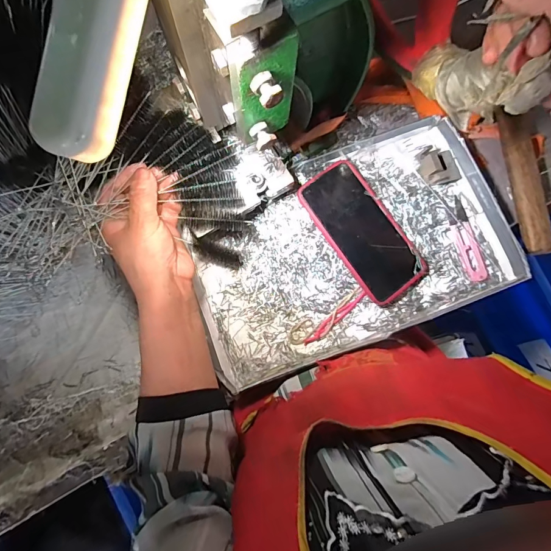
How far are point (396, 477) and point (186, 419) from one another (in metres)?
0.163

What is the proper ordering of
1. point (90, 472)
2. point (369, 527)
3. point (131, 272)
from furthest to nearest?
point (90, 472) > point (131, 272) > point (369, 527)

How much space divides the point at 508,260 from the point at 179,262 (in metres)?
0.369

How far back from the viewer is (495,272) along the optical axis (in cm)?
44.9

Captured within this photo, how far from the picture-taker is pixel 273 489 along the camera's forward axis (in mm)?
285

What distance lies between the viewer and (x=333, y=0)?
0.230 meters

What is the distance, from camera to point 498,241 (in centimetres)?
44.3

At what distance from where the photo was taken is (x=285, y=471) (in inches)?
11.67

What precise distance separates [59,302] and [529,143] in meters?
0.584

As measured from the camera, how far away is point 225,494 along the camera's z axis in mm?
321

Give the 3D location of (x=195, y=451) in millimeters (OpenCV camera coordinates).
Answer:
(-68, 142, 319)

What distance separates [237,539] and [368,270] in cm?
27.6

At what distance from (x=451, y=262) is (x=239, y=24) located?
0.381 meters

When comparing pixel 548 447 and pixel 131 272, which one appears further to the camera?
pixel 131 272

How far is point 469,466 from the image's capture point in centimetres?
24.3

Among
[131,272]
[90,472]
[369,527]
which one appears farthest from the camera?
[90,472]

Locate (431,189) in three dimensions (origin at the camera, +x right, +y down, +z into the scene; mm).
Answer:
(187, -108, 451)

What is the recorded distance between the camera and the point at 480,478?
0.232 metres

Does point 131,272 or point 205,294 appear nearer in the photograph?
point 131,272

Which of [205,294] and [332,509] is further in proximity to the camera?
[205,294]

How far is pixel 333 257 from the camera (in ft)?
1.426

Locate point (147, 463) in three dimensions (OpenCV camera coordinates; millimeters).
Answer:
(-106, 151, 313)

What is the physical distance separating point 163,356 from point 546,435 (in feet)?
0.855
